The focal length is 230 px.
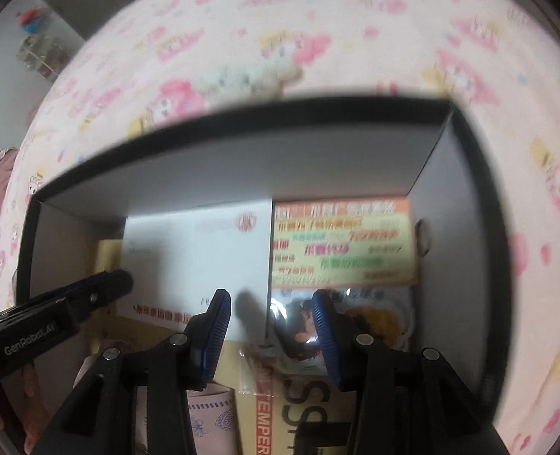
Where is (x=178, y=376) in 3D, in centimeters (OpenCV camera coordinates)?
(-3.2, 4.7, 5.7)

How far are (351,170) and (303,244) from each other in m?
0.053

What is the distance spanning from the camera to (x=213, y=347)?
0.262ft

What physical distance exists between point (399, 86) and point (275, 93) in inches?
4.55

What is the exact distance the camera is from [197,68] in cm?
22.3

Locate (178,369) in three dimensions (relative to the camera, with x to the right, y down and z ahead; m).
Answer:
(-0.033, 0.047, 0.061)

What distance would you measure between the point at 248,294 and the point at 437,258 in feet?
0.353

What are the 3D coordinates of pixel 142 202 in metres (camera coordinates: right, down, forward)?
(-0.096, -0.018, 0.143)

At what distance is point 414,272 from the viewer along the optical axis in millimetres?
118

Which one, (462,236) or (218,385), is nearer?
(462,236)

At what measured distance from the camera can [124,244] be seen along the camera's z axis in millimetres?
171

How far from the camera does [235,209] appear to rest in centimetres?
15.1

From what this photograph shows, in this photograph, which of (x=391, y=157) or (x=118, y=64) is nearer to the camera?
(x=391, y=157)

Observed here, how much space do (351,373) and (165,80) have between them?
33.9 cm

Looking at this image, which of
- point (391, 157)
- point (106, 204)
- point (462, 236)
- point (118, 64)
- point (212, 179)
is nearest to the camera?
point (462, 236)

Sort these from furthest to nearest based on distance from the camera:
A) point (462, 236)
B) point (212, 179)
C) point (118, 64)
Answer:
point (118, 64) > point (212, 179) > point (462, 236)

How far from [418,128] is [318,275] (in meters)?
0.093

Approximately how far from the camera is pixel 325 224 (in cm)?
13.7

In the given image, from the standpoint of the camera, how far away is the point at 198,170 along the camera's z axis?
0.107 meters

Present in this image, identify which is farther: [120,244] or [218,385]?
[120,244]

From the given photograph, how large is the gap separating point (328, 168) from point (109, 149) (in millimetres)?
108

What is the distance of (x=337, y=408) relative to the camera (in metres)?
0.105

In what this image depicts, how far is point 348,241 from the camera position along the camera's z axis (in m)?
0.131
